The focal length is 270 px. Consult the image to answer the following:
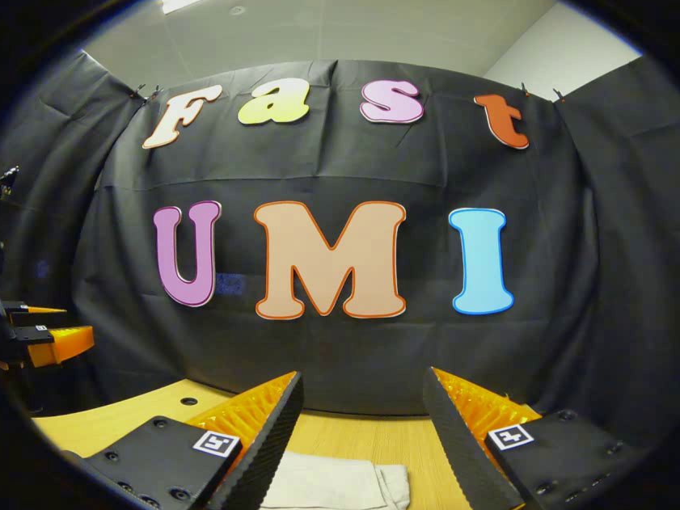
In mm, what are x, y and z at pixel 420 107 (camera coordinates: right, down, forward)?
(200, -444, 559)

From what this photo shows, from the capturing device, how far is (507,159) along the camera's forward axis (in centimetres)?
53.1

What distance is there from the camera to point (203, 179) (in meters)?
0.533

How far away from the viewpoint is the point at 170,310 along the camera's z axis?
0.559 m

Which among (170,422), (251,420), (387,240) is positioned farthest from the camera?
(387,240)

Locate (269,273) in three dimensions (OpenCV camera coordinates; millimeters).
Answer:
(-146, 43, 525)

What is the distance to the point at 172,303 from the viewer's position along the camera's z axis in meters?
0.555

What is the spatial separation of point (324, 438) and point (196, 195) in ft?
2.391

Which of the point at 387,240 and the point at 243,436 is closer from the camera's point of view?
the point at 243,436

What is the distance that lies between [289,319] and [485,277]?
1.436 ft

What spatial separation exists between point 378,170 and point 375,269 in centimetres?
23.9

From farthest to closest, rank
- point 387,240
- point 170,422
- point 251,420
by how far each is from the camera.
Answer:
1. point 387,240
2. point 251,420
3. point 170,422

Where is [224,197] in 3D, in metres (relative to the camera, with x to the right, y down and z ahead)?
(-0.259, -0.146, 0.531)

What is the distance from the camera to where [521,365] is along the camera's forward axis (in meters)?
0.505

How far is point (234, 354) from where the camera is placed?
0.567 m

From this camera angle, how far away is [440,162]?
20.87 inches

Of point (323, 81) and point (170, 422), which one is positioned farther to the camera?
point (323, 81)

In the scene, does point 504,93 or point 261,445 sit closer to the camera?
point 261,445

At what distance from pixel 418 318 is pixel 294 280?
0.885 ft

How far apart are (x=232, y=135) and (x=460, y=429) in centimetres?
69.9

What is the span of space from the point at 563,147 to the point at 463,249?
624mm

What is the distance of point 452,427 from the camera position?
0.083 metres

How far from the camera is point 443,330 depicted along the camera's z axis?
504 millimetres
